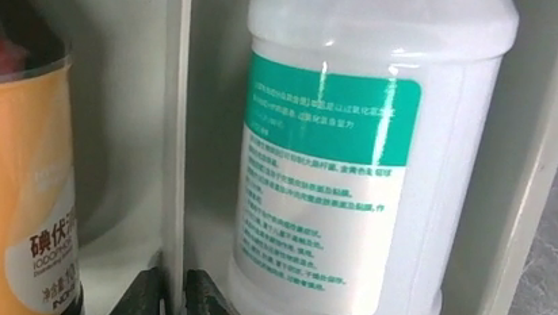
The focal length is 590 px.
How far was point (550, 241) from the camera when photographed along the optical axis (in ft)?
0.568

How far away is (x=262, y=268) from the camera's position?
11.9cm

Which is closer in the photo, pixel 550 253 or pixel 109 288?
pixel 109 288

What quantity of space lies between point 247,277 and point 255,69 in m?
0.043

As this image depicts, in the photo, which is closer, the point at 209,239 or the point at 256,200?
the point at 256,200

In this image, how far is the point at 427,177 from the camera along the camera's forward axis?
109 mm

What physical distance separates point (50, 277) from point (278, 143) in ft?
0.162

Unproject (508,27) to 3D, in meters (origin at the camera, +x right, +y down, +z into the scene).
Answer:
(0.037, -0.021, 0.106)

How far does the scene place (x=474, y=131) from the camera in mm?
111

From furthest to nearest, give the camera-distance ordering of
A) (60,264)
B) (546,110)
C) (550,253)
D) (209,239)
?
(550,253), (209,239), (546,110), (60,264)

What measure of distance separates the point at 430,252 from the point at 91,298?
8.6 cm

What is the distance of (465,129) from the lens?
109mm

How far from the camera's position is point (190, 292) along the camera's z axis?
0.411 ft

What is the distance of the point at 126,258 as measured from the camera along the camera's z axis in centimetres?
14.6

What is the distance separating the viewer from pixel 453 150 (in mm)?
109

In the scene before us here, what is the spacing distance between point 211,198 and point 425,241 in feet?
0.176

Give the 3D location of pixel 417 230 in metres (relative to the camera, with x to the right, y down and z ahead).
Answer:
(0.025, 0.014, 0.113)

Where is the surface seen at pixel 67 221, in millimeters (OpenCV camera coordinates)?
(-40, 12, 106)

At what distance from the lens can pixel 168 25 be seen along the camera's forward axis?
125 mm

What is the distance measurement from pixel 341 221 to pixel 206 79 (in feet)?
0.155

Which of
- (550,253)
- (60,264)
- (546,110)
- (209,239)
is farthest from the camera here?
(550,253)

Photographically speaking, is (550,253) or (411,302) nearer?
(411,302)

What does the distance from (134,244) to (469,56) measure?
0.088 metres
